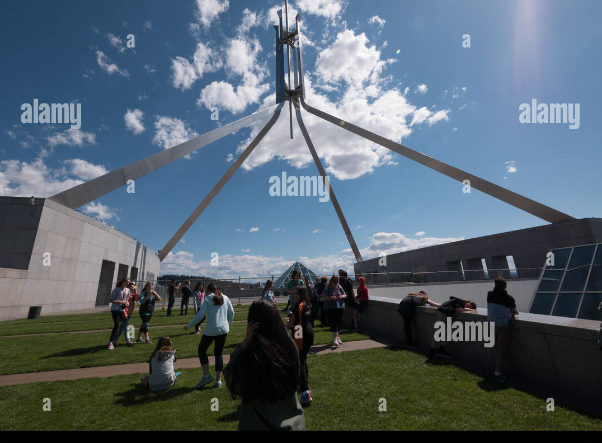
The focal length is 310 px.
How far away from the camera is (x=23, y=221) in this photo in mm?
17470

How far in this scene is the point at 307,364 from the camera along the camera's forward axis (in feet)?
23.3

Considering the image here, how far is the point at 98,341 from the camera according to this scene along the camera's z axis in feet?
32.9

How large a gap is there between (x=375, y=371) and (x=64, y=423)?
5.18 meters

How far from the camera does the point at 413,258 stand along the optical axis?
35.2 m

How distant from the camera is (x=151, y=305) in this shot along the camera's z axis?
968 centimetres

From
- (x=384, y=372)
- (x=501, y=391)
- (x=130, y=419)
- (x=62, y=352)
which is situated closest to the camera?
(x=130, y=419)

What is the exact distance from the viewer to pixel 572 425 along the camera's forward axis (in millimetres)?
4000

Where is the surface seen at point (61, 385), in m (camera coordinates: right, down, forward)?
(-4.50, 3.07, 5.87)

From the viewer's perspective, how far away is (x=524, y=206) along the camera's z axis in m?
24.7

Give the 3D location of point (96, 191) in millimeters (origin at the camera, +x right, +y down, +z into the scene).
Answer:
(-14203, -2128, 21362)

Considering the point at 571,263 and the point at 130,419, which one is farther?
the point at 571,263

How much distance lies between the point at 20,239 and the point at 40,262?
66.2 inches

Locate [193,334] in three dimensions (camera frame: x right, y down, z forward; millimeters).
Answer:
(-3816, 3995, 11040)

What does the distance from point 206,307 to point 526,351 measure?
5.93 m

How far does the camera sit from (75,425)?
4196mm

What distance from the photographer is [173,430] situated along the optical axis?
398cm

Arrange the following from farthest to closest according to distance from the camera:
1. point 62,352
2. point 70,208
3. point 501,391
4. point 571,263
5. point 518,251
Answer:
point 518,251
point 70,208
point 571,263
point 62,352
point 501,391

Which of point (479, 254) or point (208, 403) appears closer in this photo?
point (208, 403)

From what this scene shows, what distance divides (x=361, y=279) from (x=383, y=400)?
6464 millimetres

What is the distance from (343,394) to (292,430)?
3446 millimetres

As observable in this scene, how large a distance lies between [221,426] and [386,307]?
715 centimetres

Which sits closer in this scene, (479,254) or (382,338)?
(382,338)
